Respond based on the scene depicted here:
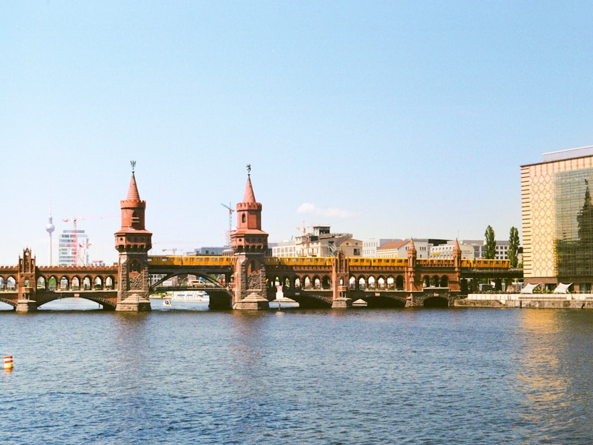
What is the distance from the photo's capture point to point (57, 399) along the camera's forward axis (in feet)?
199

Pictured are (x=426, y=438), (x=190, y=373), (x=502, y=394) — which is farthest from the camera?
(x=190, y=373)

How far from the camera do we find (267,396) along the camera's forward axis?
2461 inches

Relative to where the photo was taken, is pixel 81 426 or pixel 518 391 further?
pixel 518 391

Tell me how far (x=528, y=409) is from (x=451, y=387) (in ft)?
32.4

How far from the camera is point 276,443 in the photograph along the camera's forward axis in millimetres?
47799

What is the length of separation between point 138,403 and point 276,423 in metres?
11.5

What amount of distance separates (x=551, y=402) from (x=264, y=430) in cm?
2086

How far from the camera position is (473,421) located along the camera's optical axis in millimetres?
53402

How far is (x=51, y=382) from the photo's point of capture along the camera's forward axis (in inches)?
2704

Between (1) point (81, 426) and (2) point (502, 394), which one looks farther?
(2) point (502, 394)

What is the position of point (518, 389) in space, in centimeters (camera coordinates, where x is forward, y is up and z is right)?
(6471, -1247, 1654)

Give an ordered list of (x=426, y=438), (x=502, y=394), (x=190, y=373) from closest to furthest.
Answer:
(x=426, y=438), (x=502, y=394), (x=190, y=373)

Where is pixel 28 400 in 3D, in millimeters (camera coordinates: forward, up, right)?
(60200, -12465, -18779)

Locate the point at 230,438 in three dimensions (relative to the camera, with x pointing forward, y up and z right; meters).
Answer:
(49.04, -12.29, -3.76)

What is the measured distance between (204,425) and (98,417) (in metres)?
7.44

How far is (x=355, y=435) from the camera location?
4975 centimetres

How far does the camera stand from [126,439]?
48.8 m

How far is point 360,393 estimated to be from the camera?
6349 cm

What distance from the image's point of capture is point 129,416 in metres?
55.1

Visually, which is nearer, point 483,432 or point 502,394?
point 483,432

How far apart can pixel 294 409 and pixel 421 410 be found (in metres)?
8.40

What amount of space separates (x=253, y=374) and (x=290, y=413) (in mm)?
17660
